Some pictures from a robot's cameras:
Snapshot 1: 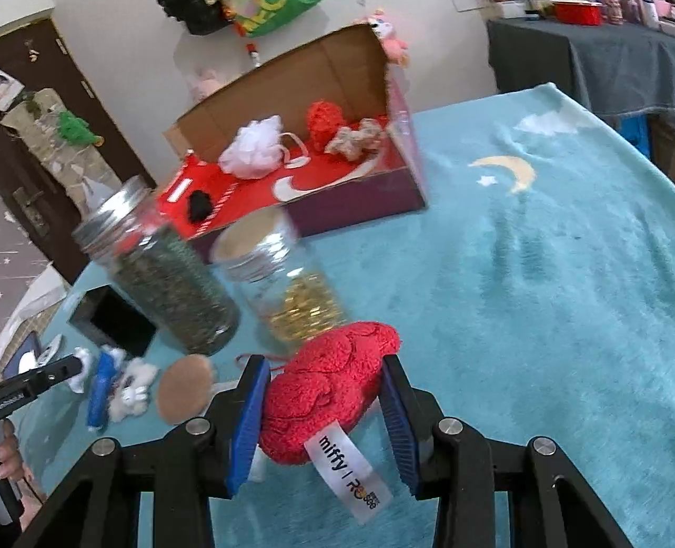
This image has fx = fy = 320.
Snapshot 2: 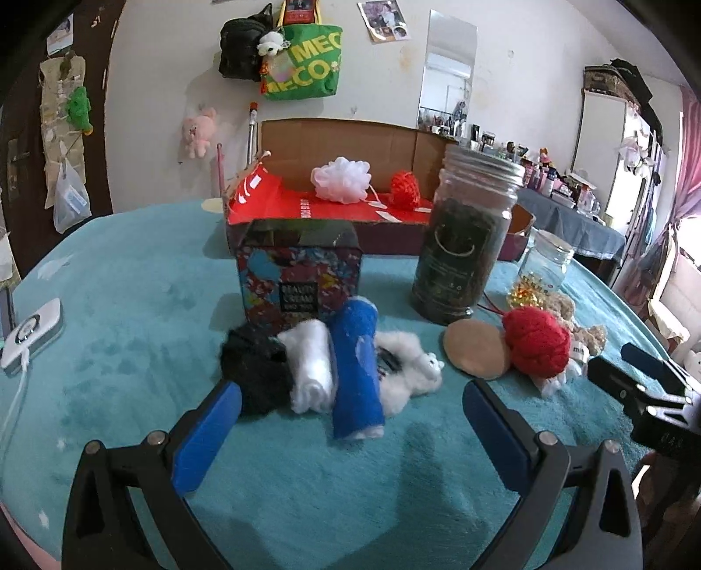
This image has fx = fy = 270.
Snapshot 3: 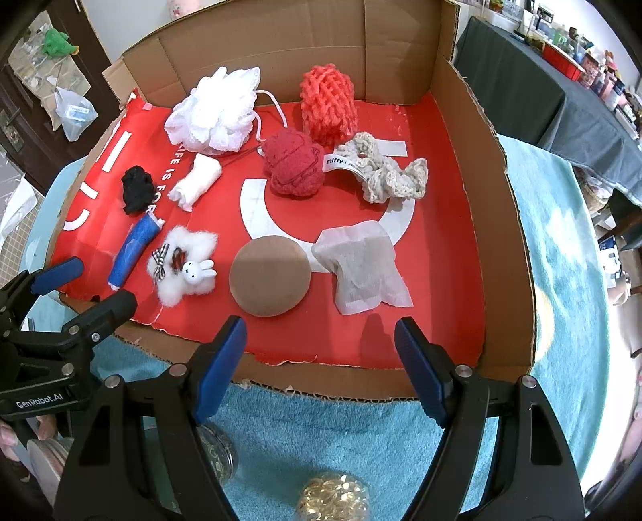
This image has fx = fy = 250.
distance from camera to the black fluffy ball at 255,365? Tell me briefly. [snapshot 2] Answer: Looks like 4.6 inches.
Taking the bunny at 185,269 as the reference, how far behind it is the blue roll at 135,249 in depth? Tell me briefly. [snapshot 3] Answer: by 0.9 inches
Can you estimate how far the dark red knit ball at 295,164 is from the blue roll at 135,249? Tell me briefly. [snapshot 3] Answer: The distance is about 6.0 inches.
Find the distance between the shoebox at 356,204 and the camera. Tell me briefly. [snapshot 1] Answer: That's 9.2 inches.
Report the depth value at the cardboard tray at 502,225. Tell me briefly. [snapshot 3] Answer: Maybe 3.9 inches.
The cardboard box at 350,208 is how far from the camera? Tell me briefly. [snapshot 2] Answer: Around 15.0 inches.
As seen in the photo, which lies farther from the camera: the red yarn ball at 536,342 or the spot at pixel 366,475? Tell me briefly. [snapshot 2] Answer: The red yarn ball at 536,342, it's more distant.
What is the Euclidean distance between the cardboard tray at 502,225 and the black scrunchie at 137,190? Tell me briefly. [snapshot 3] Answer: Estimated: 11.2 inches.
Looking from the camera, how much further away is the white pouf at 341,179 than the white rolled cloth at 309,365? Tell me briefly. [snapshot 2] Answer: Depth difference is 9.9 inches.
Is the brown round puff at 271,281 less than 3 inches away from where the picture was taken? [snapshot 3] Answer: No
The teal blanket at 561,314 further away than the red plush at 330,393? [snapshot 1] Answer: Yes
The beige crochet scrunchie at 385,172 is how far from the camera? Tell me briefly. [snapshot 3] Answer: Roughly 5.9 inches from the viewpoint.
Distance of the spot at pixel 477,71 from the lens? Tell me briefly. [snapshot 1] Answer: Looks like 39.9 inches.
